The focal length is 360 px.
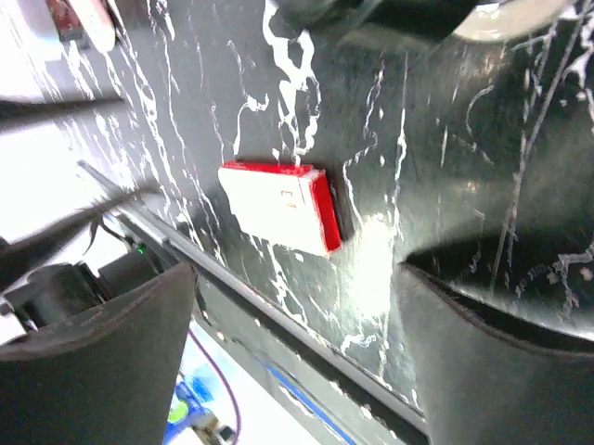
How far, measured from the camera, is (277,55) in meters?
0.144

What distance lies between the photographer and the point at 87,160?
19.81 inches

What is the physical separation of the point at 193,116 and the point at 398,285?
15.7 centimetres

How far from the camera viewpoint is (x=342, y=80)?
127 mm

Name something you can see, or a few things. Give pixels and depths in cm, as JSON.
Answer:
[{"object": "box", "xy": [278, 209], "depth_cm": 17.7}]

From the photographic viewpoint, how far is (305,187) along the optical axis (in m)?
0.153

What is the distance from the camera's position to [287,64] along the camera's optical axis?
14.3 cm

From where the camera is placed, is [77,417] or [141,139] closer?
[77,417]

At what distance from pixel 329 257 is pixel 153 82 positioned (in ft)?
0.539

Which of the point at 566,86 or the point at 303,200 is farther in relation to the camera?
the point at 303,200

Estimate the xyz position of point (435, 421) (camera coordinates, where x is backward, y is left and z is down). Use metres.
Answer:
(-0.107, -0.040, 0.058)

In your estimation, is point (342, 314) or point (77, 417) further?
point (342, 314)

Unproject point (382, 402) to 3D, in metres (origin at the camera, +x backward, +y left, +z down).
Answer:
(-0.232, -0.053, 0.113)

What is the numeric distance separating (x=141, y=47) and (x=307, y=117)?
145 millimetres

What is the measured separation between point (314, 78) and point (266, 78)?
28 mm

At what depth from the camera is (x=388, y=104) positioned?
0.389 ft

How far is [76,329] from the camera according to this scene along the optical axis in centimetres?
8.3

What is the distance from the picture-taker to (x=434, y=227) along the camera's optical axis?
0.129 m
